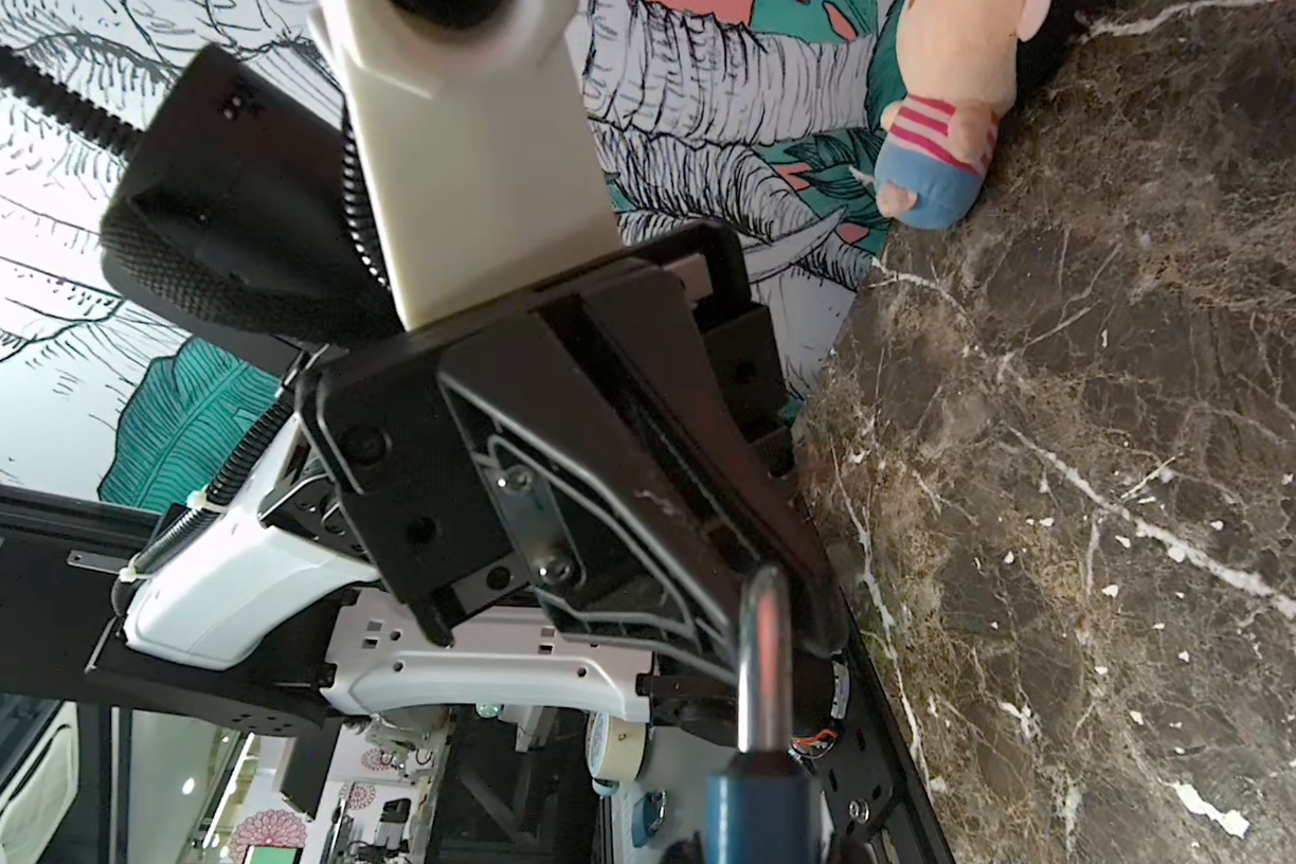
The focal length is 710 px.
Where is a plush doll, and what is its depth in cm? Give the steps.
Pixel: (985, 31)
Edge pixels: (895, 33), (1015, 105)
Apparent size = √((1015 - 895)² + (105 - 33)²) = 140 px
Actual size ≈ 9.3 cm
Distance from the camera = focal length · actual size / apparent size = 710 · 9.3 / 140 = 47.2 cm
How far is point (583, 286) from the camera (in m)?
0.14
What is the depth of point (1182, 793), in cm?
29.0
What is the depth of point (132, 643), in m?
0.35
